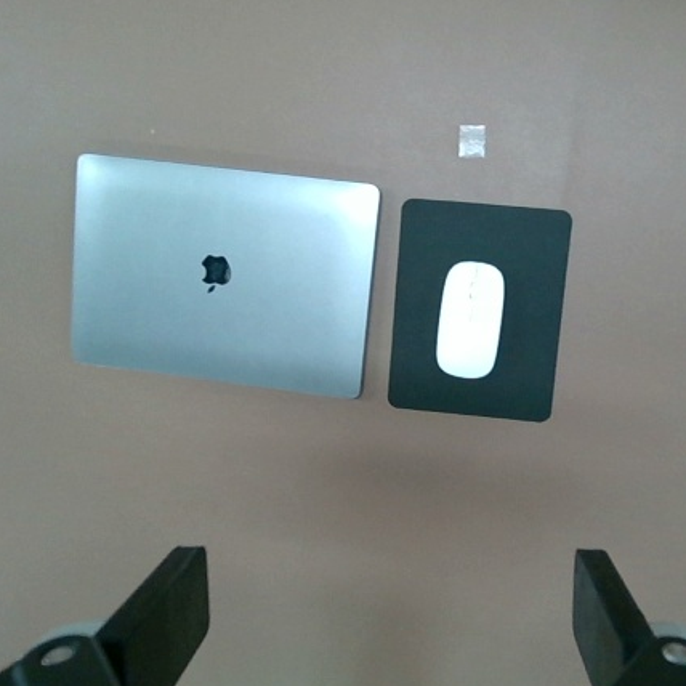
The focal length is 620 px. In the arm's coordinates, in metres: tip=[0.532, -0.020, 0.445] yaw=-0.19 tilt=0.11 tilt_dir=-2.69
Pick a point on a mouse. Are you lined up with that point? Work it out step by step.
Mouse: pixel (470, 321)
Where the gripper would land: (462, 320)
Gap right in the picture ≈ 0.007 m
Gap up in the picture ≈ -0.001 m
Picture right, in the arm's axes = (cos(yaw), sin(yaw)) = (cos(-0.19), sin(-0.19)) = (0.982, -0.189)
Picture up, in the arm's axes = (-sin(yaw), cos(yaw)) = (0.189, 0.982)
Move = gap right × picture right + gap up × picture up = 0.007 × (0.982, -0.189) + (-0.001) × (0.189, 0.982) = (0.007, -0.002) m
Target = tip + move = (0.532, -0.020) + (0.007, -0.002) = (0.539, -0.022) m
Distance to move = √(0.007² + (-0.002)²) = 0.007 m
Lined up (within 0.02 m)? 0.007 < 0.02, so yes
